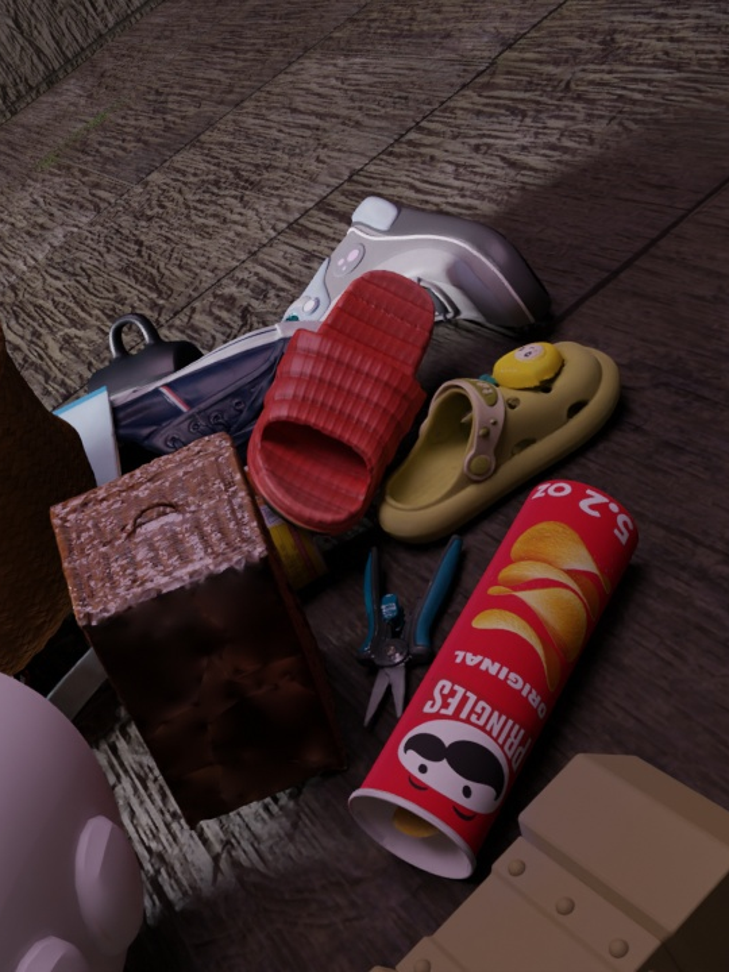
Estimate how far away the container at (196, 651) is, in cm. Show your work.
Edges: (131, 472), (264, 799)
Physical size parallel to the image plane ≈ 20.5 cm
Apparent size = √((264 − 131)² + (799 − 472)²) = 353 px
Focal length ≈ 1240 px
Distance = focal length × physical size / apparent size = 1240 × 20.5 / 353 = 72.0 cm
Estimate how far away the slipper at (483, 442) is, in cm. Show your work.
Edges: (378, 518), (612, 358)
Physical size parallel to the image plane ≈ 19.1 cm
Apparent size = √((612 − 378)² + (518 − 358)²) = 283 px
Distance = focal length × physical size / apparent size = 1240 × 19.1 / 283 = 83.7 cm
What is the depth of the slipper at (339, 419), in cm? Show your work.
Edges: (406, 276), (285, 518)
Physical size parallel to the image plane ≈ 19.0 cm
Apparent size = √((406 − 285)² + (518 − 276)²) = 271 px
Distance = focal length × physical size / apparent size = 1240 × 19.0 / 271 = 86.9 cm
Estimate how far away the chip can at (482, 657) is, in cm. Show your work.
Edges: (590, 486), (402, 860)
Physical size parallel to the image plane ≈ 22.5 cm
Apparent size = √((590 − 402)² + (860 − 486)²) = 419 px
Distance = focal length × physical size / apparent size = 1240 × 22.5 / 419 = 66.6 cm
